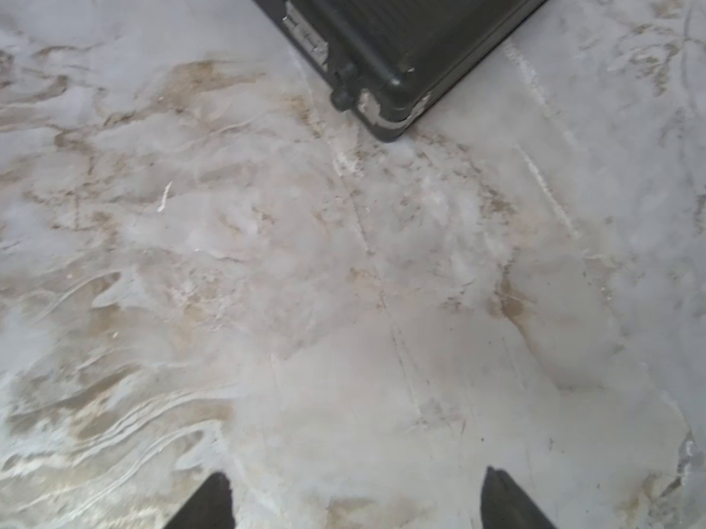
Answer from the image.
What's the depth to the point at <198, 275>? 0.230 meters.
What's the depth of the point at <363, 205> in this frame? 0.245 meters.
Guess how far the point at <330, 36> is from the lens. 0.204 meters.
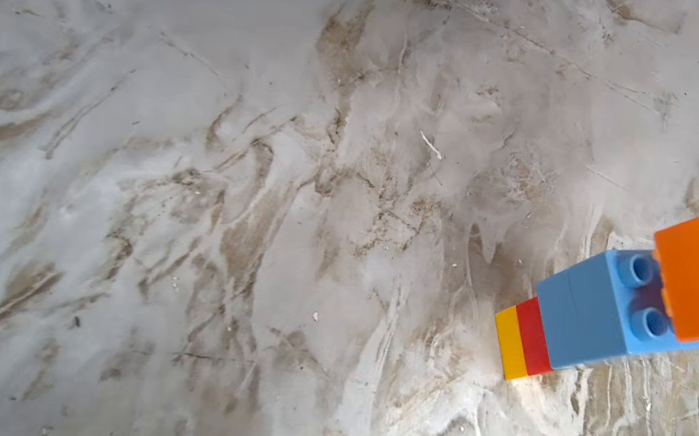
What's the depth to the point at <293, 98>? 0.248 meters.
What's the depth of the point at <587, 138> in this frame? 0.291 meters.
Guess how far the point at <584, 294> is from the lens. 0.150 meters.
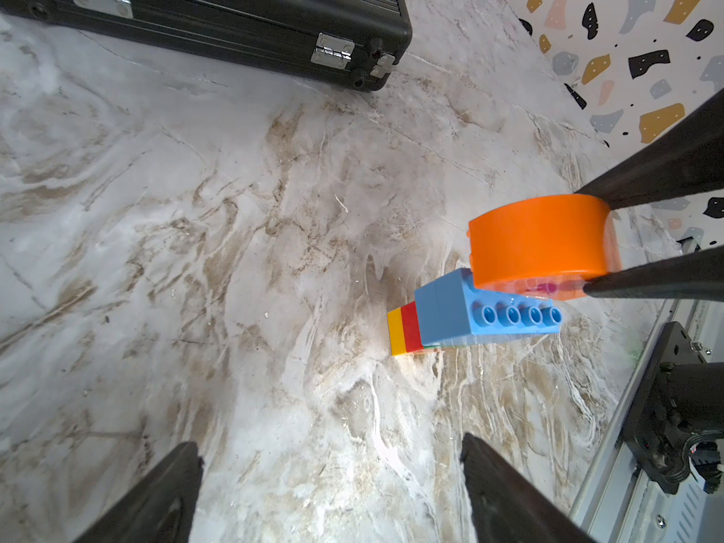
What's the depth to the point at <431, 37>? 0.404 meters.
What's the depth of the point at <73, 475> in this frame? 0.133 meters.
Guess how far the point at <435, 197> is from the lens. 0.314 meters.
